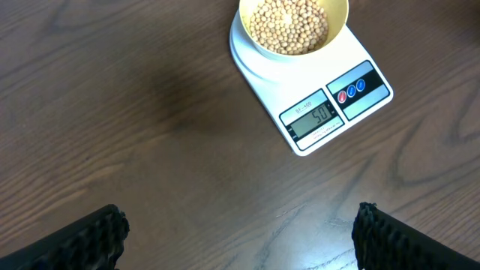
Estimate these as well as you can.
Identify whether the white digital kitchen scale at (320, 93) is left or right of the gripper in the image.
right
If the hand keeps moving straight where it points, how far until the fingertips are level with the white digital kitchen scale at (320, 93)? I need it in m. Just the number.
0.233
